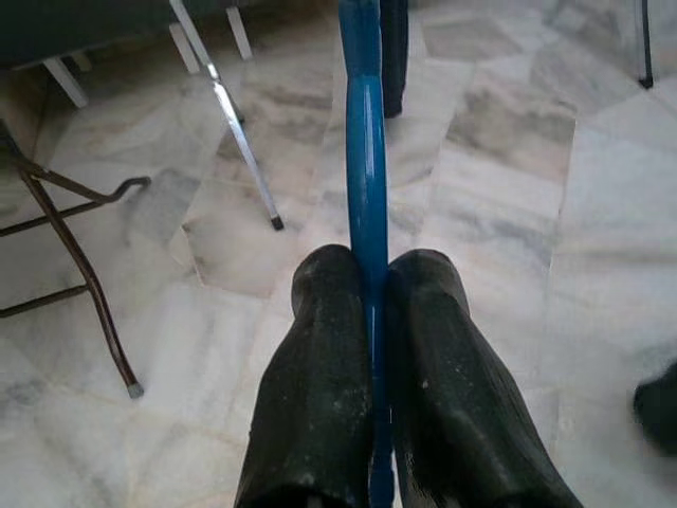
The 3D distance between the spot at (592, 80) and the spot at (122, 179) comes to 130.5 cm.
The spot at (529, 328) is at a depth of 79.6 cm.
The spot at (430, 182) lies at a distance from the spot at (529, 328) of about 40.2 cm.
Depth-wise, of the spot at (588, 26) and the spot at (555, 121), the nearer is the spot at (555, 121).
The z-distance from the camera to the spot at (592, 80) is 114.9 cm.
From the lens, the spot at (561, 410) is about 71.2 cm away.
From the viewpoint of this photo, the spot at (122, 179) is 116.4 cm away.
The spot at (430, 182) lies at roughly 101.3 cm from the camera.
